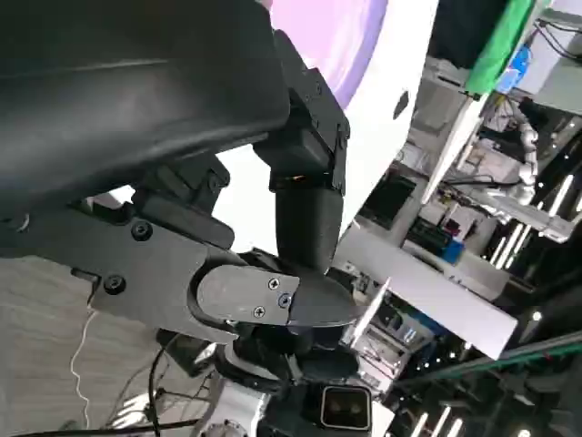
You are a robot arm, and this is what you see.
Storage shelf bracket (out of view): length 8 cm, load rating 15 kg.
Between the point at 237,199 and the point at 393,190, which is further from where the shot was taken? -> point at 393,190
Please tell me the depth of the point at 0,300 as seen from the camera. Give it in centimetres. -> 102
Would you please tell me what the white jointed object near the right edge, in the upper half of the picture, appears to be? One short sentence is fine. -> It appears to be a white robotic arm.
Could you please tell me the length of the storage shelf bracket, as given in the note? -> The note gives the storage shelf bracket's length as 8 cm.
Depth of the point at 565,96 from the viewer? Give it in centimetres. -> 122
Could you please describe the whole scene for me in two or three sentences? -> The photo shows a tilted view of an indoor workspace that looks like a robotics lab, with black and grey mechanical parts filling much of the left and centre. Behind them are a white surface, part of a pink and purple round item, and a cluttered background of equipment. Bright strip lights can be seen on a dark ceiling at the right.
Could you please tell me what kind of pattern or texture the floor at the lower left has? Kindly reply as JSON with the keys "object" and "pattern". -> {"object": "floor", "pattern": "wood-grain look"}
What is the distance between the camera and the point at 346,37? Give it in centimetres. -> 36
